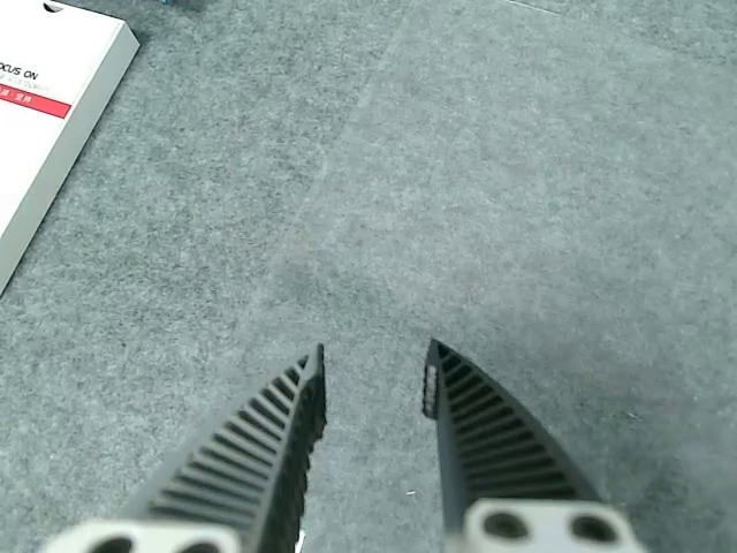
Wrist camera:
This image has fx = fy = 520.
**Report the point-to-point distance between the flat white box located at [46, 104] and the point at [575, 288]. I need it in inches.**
12.4 inches

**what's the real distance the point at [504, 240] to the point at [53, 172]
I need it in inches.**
10.2 inches

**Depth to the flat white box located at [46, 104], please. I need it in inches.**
11.9 inches

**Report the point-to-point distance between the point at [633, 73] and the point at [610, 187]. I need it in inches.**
3.0 inches

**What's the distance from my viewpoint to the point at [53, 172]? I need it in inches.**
11.8 inches

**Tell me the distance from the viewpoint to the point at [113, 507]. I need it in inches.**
10.2 inches

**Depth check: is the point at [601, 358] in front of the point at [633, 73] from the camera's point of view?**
yes

